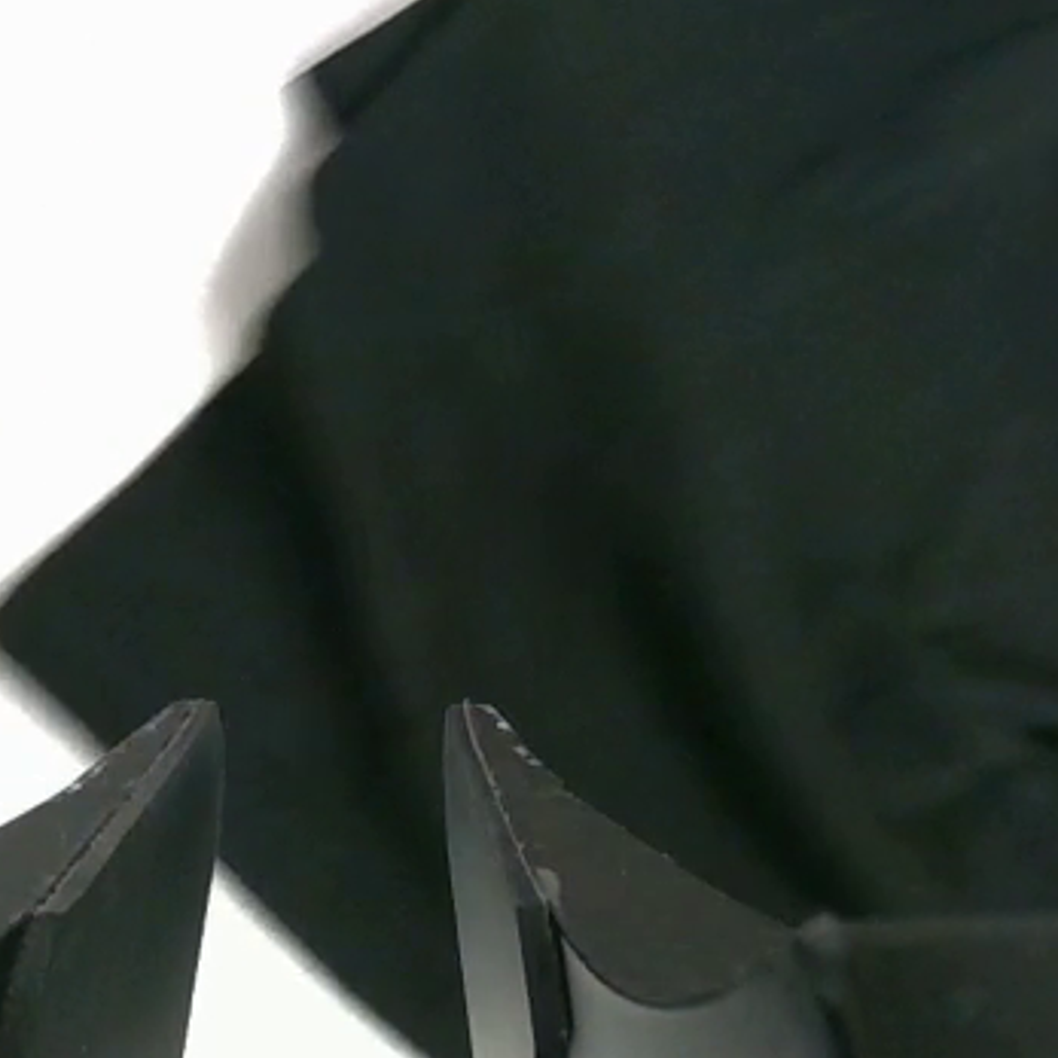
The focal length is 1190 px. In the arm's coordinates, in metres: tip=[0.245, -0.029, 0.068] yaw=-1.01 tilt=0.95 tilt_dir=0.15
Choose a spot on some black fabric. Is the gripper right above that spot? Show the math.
Black fabric: at (803, 382)
Spot straight below the gripper: (164, 684)
Offset right in the picture ≈ 0.148 m
Offset up in the picture ≈ 0.059 m
Picture right, in the arm's axes = (cos(yaw), sin(yaw)) = (cos(-1.01), sin(-1.01)) = (0.532, -0.847)
Picture up, in the arm's axes = (-sin(yaw), cos(yaw)) = (0.847, 0.532)
Move = offset right × picture right + offset up × picture up = 0.148 × (0.532, -0.847) + 0.059 × (0.847, 0.532) = (0.129, -0.094) m
New position = tip + move = (0.245, -0.029) + (0.129, -0.094) = (0.374, -0.123) m
Distance to move = √(0.129² + (-0.094)²) = 0.160 m
Lined up (within 0.02 m)? 0.160 ≥ 0.02, so no
